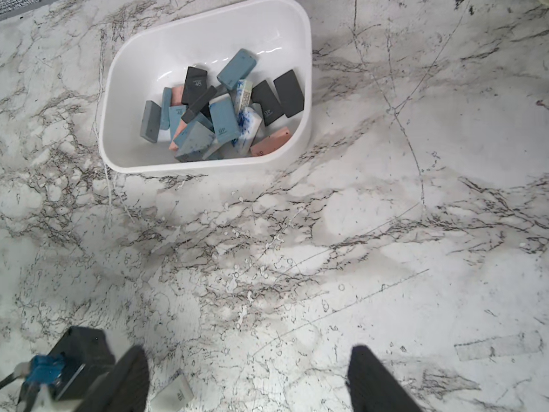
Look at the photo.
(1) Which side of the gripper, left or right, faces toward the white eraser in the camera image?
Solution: Left.
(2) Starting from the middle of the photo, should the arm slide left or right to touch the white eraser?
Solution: Left.
